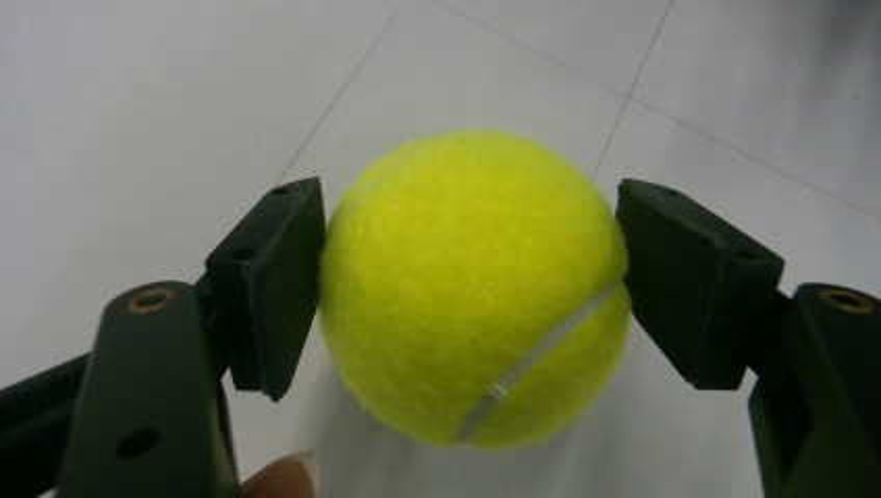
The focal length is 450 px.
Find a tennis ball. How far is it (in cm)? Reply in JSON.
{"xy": [474, 308], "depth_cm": 6.4}
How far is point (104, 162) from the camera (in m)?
0.142
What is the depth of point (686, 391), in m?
0.139
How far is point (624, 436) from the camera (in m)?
0.133
